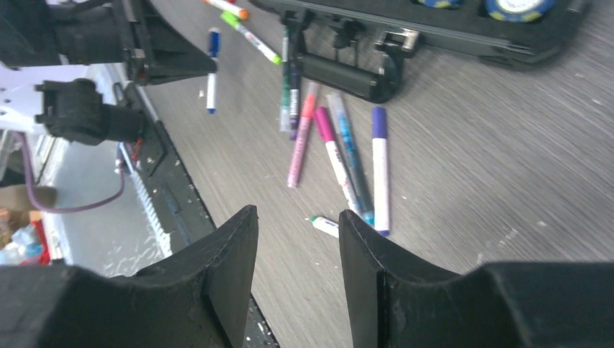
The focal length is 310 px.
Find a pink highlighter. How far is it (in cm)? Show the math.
Pixel: (312, 90)
Opposite edges: (291, 187), (313, 82)
Size in pixels = √((313 - 291)² + (187 - 82)²) = 107 px
Real size ≈ 12.0 cm
Depth = focal length · real size / size in pixels = 310 · 12.0 / 107 = 34.8 cm
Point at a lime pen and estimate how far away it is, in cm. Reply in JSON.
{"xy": [231, 19], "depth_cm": 43.3}
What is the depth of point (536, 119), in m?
0.23
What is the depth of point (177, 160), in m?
0.50
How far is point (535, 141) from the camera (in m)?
0.23
